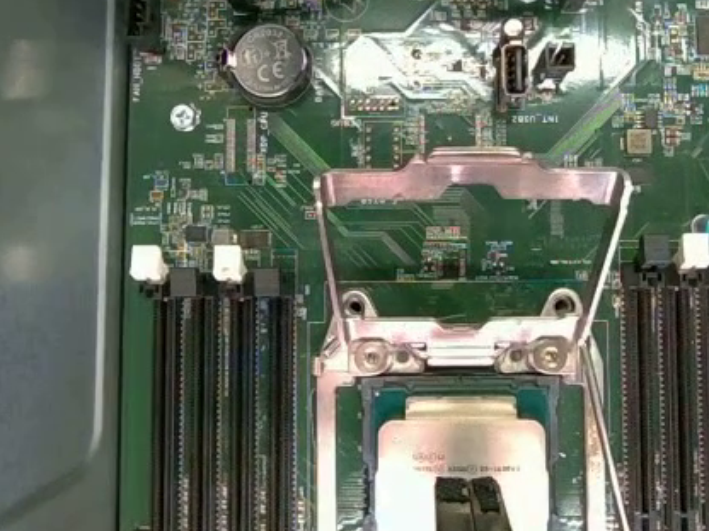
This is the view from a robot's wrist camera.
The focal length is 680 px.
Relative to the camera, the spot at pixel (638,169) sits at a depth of 17.5 cm.
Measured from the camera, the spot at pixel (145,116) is 18.9 cm away.
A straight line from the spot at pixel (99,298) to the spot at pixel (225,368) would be 3.7 cm long.
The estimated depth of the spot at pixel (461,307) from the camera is 18.0 cm.
